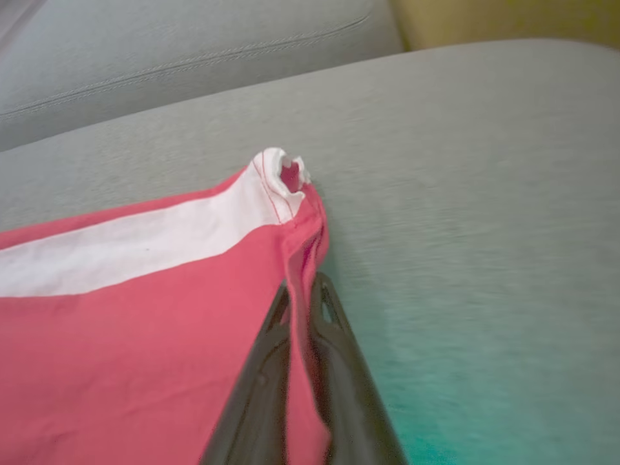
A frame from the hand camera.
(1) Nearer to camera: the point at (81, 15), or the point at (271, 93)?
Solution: the point at (271, 93)
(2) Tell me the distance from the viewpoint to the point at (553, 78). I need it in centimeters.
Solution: around 20 cm
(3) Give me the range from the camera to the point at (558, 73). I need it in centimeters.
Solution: around 21 cm
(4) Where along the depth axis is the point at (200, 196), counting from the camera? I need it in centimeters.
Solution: around 17 cm
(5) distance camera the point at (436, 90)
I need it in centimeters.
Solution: around 21 cm
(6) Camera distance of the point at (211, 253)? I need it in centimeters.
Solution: around 15 cm
